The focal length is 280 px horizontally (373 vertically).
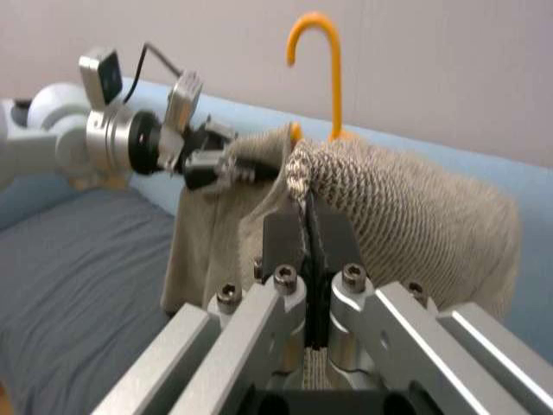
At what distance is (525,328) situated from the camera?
516 millimetres

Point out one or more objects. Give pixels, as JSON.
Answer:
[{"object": "knit", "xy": [406, 213]}, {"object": "hanger hook", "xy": [336, 69]}]
